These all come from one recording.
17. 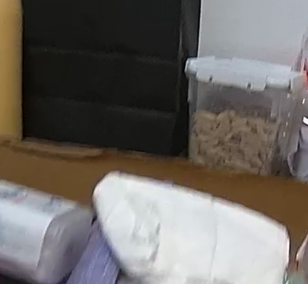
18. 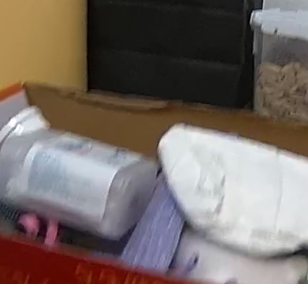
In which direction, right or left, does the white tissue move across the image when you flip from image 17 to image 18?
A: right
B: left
A
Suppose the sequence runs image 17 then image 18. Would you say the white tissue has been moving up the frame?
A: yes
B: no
A
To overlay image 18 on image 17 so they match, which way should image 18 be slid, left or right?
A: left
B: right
A
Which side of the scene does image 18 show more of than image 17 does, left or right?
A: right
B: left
B
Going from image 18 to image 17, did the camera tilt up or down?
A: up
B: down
A
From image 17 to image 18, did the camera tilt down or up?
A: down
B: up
A
